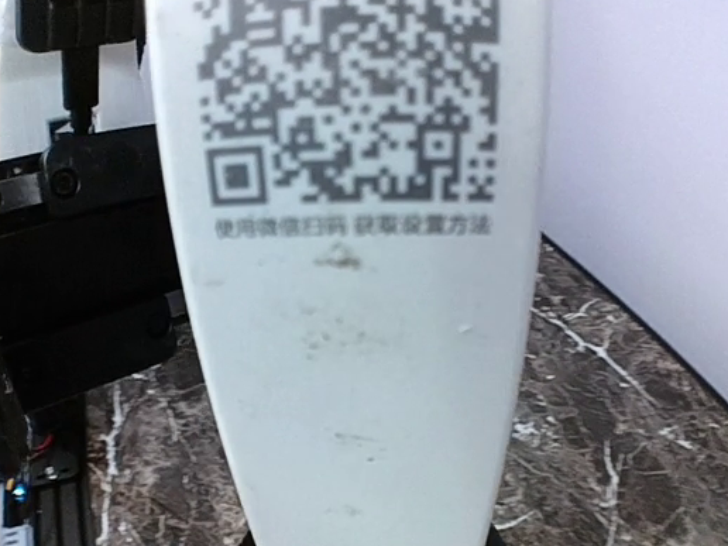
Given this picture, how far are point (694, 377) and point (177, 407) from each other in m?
0.635

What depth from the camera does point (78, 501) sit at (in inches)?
16.29

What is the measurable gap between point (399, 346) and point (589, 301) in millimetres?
648

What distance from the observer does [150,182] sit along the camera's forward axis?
0.121 m

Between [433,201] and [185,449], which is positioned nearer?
[433,201]

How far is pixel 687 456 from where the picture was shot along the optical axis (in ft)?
1.382

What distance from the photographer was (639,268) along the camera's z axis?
1.948ft

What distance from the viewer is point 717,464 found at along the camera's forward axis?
40.6cm

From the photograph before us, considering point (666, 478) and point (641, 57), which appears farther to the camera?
point (641, 57)

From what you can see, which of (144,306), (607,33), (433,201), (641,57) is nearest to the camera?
(433,201)

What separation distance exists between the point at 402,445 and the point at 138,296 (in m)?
0.097

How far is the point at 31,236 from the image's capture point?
103mm

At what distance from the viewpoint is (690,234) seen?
1.633ft

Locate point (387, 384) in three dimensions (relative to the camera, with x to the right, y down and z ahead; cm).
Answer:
(0.3, 1.3, 5.6)

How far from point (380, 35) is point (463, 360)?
36 mm

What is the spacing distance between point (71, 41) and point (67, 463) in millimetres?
510

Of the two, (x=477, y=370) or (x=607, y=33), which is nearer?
(x=477, y=370)

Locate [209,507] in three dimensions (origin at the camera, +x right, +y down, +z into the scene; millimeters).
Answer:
(-153, 229, 421)

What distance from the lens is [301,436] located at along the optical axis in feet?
0.196

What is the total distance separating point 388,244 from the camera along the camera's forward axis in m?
0.049

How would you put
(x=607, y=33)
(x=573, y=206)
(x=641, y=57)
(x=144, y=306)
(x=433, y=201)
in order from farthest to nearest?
(x=573, y=206) > (x=607, y=33) > (x=641, y=57) > (x=144, y=306) > (x=433, y=201)

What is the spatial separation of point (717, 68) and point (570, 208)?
0.334 meters

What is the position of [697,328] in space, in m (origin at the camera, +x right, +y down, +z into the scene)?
(0.427, 0.068, 0.515)
